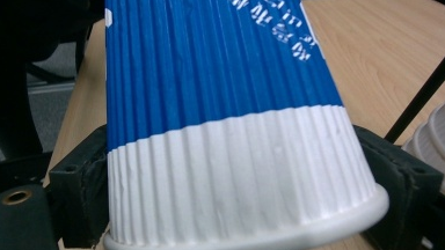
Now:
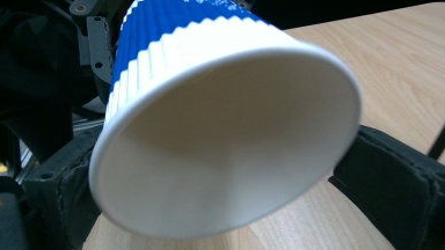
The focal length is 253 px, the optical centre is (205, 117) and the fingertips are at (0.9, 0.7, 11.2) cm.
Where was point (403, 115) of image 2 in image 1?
[367, 96]
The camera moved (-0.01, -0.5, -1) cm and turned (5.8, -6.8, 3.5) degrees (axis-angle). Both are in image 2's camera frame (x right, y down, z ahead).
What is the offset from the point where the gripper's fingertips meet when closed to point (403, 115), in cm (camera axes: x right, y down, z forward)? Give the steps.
Same point in image 1: (367, 96)
Lens distortion: small
Corrected for the turn = (367, 96) rotated by (-5.8, 6.8, -3.5) degrees = (411, 109)
Disparity in x = 411 - 403 = 8 px, too small to triangulate
Depth by eye ≈ 26.1 cm
Right of the camera ≈ 20.7 cm
Down from the camera ≈ -0.3 cm
From the fingertips = (right, down, depth) - fingertips = (20.7, -0.3, 26.1) - (0.9, 0.7, 11.2) = (19.8, -1.0, 14.9) cm
Between the fingers? no
